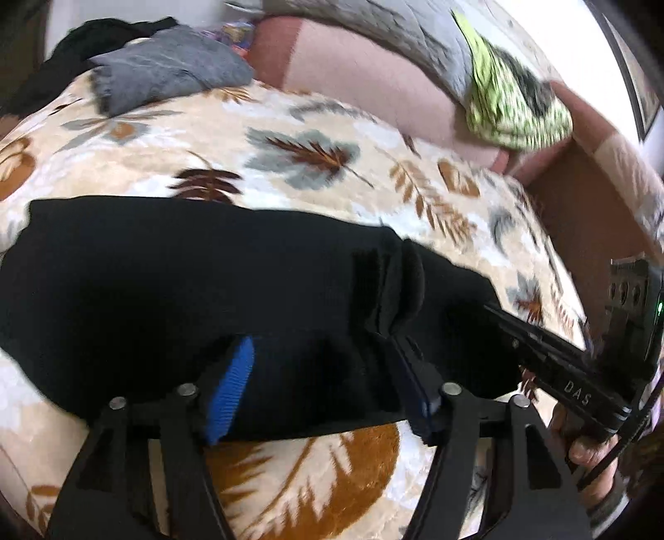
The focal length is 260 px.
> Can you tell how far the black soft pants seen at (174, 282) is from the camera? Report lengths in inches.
4.8 in from the camera.
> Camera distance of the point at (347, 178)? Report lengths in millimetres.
275 mm, roughly.
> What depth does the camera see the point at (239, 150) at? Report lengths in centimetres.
The point at (239, 150) sits about 23.8 cm away.
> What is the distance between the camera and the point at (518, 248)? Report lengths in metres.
It's 0.376 m away.
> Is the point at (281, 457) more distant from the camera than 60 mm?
yep
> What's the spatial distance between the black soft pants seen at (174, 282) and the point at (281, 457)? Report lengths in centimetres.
11.1 cm or so.
